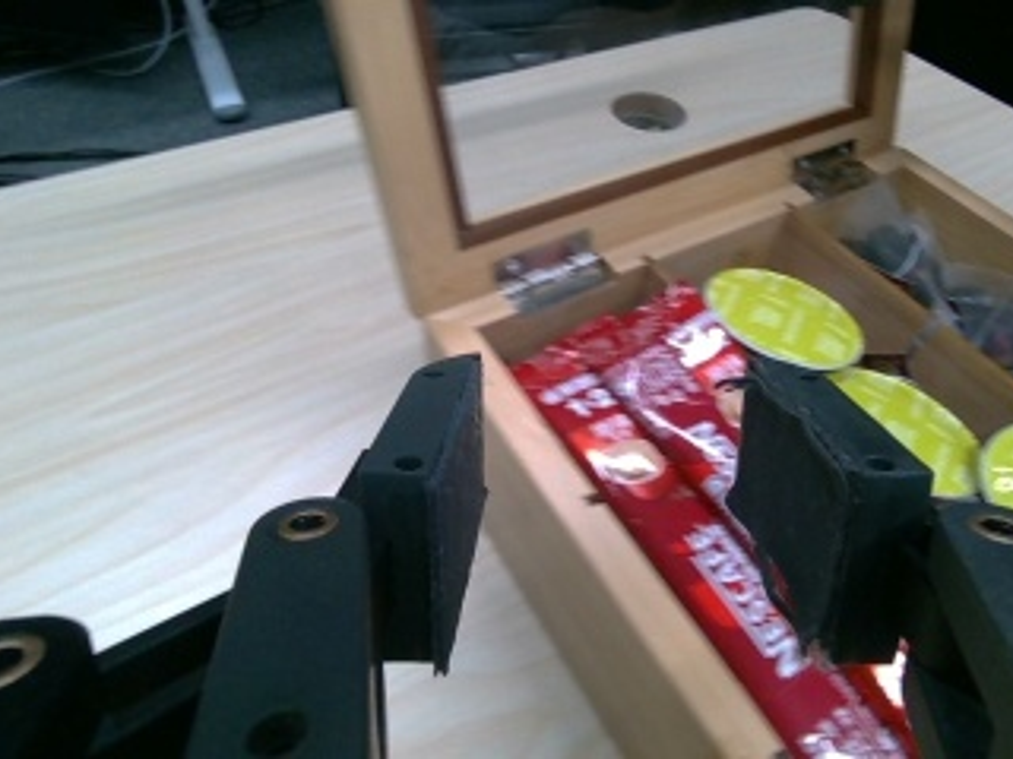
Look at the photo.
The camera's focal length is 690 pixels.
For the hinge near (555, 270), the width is 2 centimetres.
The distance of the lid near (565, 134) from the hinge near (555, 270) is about 5 centimetres.
